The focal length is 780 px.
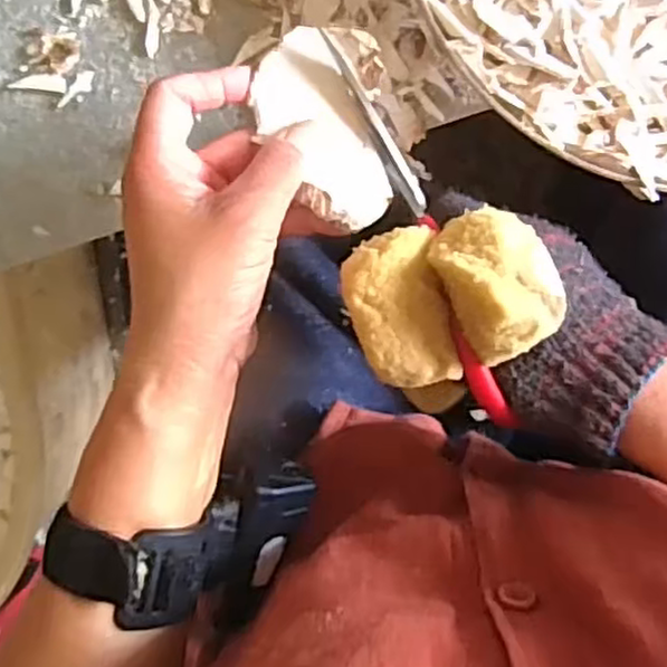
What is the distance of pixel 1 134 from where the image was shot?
0.425 meters

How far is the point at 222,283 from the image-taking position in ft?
0.975

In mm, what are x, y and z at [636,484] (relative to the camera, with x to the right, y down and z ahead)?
(110, 52, 279)

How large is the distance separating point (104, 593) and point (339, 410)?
0.584 feet

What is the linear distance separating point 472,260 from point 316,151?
0.091 metres

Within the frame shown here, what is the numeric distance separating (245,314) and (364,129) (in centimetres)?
9.6

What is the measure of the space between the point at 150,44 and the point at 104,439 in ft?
0.670

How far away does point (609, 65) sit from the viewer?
0.328m

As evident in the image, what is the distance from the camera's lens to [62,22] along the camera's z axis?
401 mm

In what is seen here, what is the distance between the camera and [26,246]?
44.3 cm

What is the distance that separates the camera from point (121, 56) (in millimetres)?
402

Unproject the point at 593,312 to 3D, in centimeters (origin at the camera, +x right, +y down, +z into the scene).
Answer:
(10.5, -1.0, 30.3)

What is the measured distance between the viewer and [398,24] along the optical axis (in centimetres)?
36.5

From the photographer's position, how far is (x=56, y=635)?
30.9 cm

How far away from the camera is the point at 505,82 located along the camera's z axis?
33.6 centimetres

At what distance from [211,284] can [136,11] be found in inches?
7.14

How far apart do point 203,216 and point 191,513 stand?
0.114 meters

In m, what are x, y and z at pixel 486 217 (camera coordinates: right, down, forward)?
(0.060, -0.046, 0.290)
